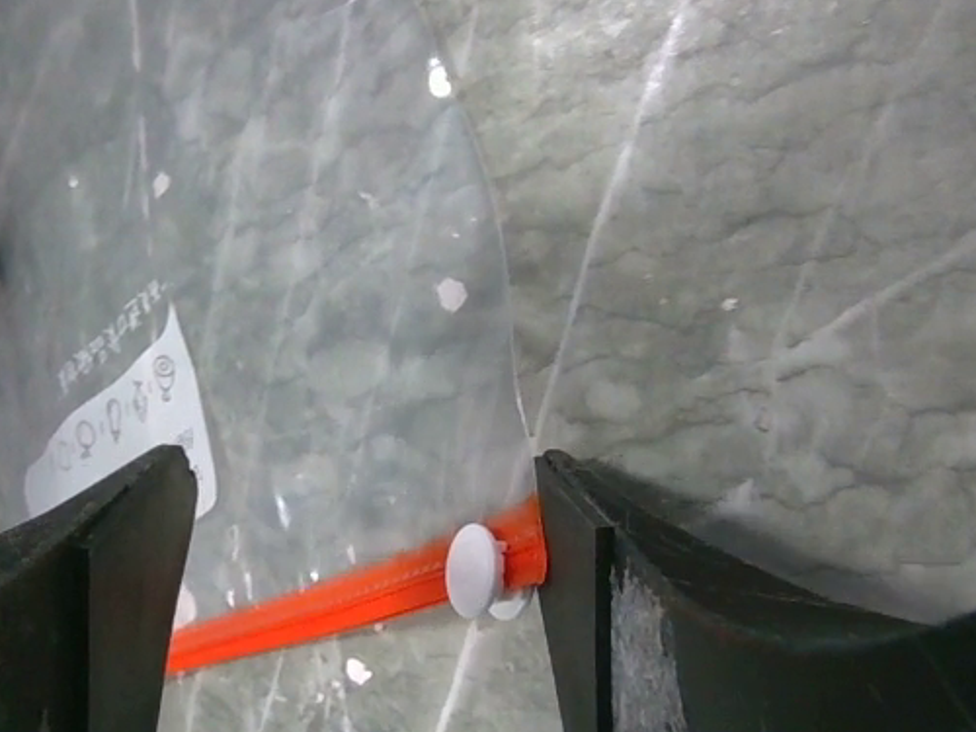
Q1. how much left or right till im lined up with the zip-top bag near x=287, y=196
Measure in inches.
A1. left 0.7 in

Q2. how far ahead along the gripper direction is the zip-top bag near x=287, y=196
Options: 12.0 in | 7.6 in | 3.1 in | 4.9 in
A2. 3.1 in

